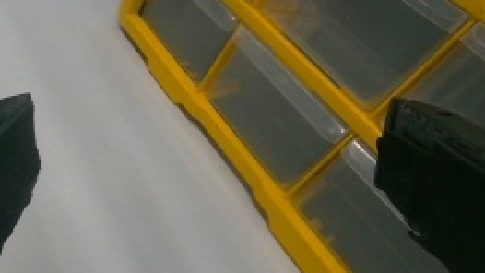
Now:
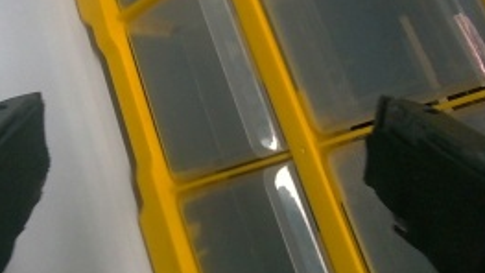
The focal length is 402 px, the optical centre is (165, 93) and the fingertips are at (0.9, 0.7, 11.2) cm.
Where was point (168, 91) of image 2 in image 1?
[253, 127]
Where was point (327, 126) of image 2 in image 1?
[371, 101]
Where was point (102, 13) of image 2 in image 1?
[186, 92]
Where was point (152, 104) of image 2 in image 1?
[245, 141]
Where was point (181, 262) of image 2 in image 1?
[315, 249]
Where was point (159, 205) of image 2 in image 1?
[281, 212]
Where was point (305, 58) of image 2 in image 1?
[335, 62]
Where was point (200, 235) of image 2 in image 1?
[322, 226]
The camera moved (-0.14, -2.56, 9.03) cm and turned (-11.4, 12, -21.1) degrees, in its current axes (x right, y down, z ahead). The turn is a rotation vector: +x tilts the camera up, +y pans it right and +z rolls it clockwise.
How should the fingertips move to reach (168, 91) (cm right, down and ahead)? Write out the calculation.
In image 1: (253, 127)
Lens distortion: small
Corrected for the turn = (253, 127) rotated by (11.4, -12, 21.1) degrees = (166, 62)
Shift in y = 62 − 91 = -29 px
Pixels from centre = 62 − 93 = -31 px
Depth = (focal length × move down − pixels from centre × move ahead) / shift = (402 × (-2.56) − (-31) × 9.03) / (-29) = (-1029.12 − (-279.93)) / (-29) = -749.19 / (-29) = 25.8 cm
Right of the camera = (x − centre x) × depth / focal length = (168 − 165) × 25.8 / 402 = 0.2 cm
Down from the camera = (y − centre y) × depth / focal length = (91 − 93) × 25.8 / 402 = -0.1 cm
Offset = (right, down, depth) − fingertips = (0.2, -0.1, 25.8) − (0.9, 0.7, 11.2) = (-0.7, -0.8, 14.6) cm
Would the fingertips close on that exact spot? no
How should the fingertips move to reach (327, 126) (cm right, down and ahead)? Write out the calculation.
In image 1: (371, 101)
Lens distortion: small
Corrected for the turn = (371, 101) rotated by (11.4, -12, 21.1) degrees = (274, 78)
Shift in x = 274 − 327 = -53 px
Pixels from centre = 274 − 165 = 109 px
Depth = (focal length × move right − pixels from centre × move ahead) / shift = (402 × (-0.14) − 109 × 9.03) / (-53) = (-56.28 − 984.27) / (-53) = -1040.55 / (-53) = 19.6 cm
Right of the camera = (x − centre x) × depth / focal length = (327 − 165) × 19.6 / 402 = 7.9 cm
Down from the camera = (y − centre y) × depth / focal length = (126 − 93) × 19.6 / 402 = 1.6 cm
Offset = (right, down, depth) − fingertips = (7.9, 1.6, 19.6) − (0.9, 0.7, 11.2) = (7.0, 0.9, 8.4) cm
Would the fingertips close on that exact spot? no
